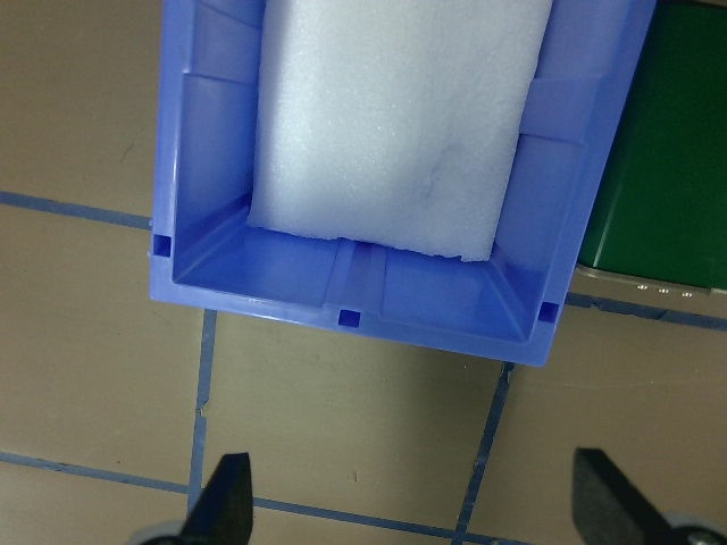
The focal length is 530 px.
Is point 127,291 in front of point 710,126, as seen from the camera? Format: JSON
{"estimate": false}
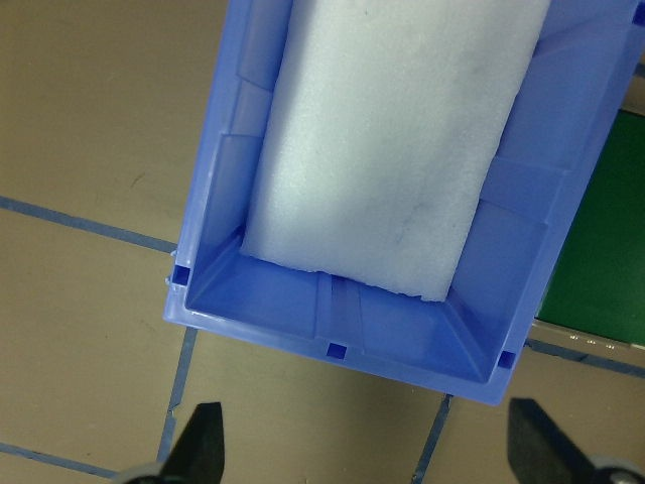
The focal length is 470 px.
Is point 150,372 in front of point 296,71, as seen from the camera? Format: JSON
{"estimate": false}
